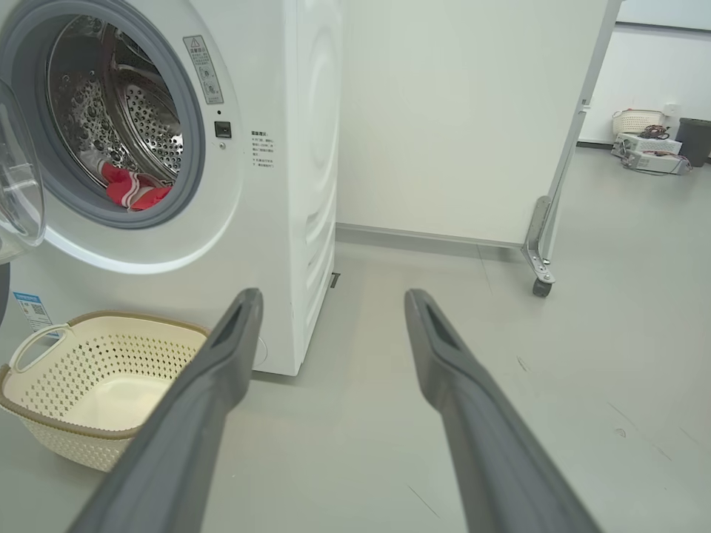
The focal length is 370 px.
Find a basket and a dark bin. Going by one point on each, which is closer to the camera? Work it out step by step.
Basket: pixel (84, 394), depth ~ 64.7 cm
Dark bin: pixel (699, 132), depth ~ 218.9 cm
Depths: 64.7 < 218.9
Answer: basket
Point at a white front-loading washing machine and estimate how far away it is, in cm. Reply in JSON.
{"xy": [186, 86], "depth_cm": 46.3}
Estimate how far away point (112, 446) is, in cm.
49.3
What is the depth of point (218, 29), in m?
0.409
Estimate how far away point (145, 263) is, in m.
0.624
